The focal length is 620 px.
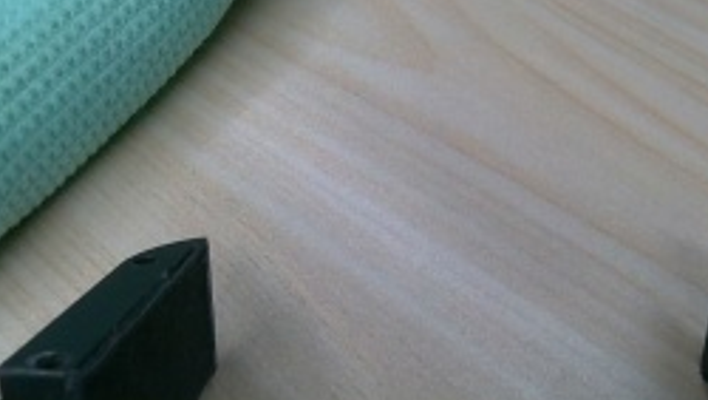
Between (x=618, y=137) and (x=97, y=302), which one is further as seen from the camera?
(x=618, y=137)

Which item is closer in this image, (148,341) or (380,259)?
(148,341)

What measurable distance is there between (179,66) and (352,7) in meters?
0.04

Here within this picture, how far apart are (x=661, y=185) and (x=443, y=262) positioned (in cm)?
4.6

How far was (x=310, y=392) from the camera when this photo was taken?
3.91 inches

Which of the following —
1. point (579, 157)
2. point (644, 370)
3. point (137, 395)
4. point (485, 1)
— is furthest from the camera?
point (485, 1)

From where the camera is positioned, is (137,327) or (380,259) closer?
(137,327)

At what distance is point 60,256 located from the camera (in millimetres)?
115

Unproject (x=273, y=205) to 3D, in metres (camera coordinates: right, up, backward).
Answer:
(-0.015, -0.001, -0.118)

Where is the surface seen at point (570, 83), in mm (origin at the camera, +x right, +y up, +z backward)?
(47, 25, -130)

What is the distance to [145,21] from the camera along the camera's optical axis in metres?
0.13

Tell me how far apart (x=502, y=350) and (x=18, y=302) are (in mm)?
84

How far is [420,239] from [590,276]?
3.1 centimetres

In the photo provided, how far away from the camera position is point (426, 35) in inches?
5.48

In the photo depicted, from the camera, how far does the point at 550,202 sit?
0.376 feet

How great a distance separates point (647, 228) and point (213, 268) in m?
0.08

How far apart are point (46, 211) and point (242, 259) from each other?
0.04m

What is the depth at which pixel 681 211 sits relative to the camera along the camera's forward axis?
11.2 cm

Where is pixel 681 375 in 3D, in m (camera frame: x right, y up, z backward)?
(0.054, -0.029, -0.096)

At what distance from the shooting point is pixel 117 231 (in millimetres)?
117

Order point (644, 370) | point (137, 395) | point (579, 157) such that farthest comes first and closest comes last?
point (579, 157) → point (644, 370) → point (137, 395)

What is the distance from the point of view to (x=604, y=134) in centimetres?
12.2

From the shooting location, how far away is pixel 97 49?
122 millimetres
